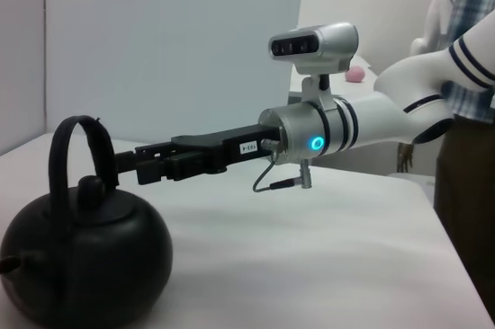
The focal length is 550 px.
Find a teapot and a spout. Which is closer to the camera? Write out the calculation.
Teapot: pixel (84, 265), depth ≈ 38.3 cm
Spout: pixel (7, 267), depth ≈ 33.3 cm
Comparison: 33.3 < 38.3
Closer: spout
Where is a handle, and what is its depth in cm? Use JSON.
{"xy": [97, 137], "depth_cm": 45.5}
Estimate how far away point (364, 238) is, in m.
0.613
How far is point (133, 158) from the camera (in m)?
0.505
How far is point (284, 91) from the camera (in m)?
0.852
